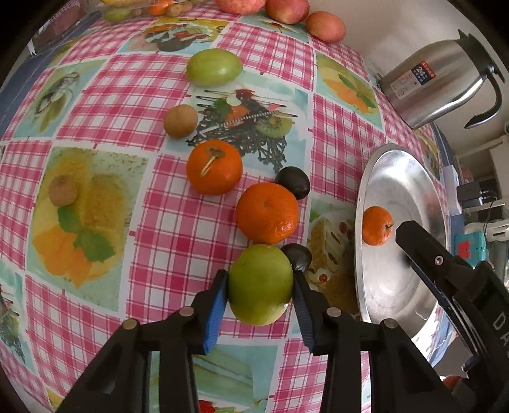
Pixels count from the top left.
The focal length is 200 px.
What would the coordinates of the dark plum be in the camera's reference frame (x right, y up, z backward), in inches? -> (1.1, -0.9, -5.1)
